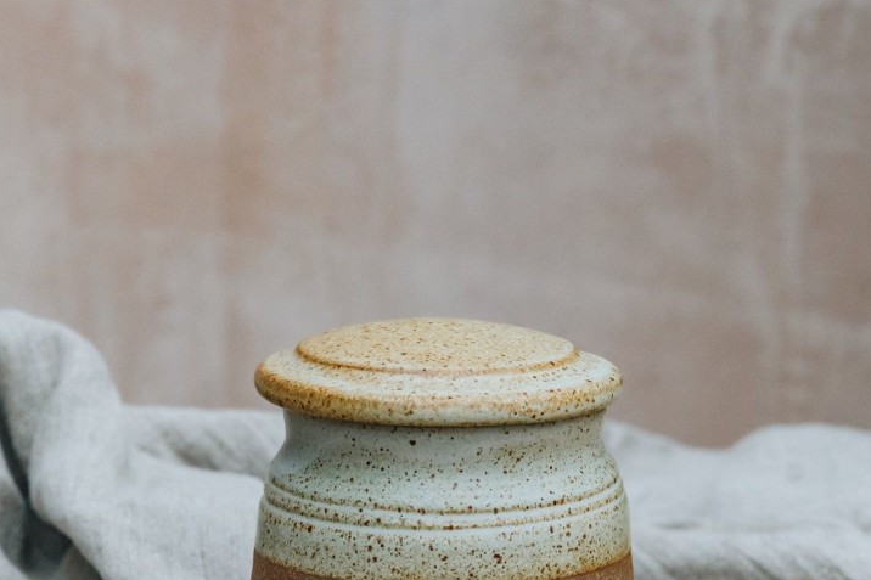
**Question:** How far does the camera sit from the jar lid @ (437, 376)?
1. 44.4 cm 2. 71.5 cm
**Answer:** 2.

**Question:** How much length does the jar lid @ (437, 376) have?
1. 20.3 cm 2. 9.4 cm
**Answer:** 2.

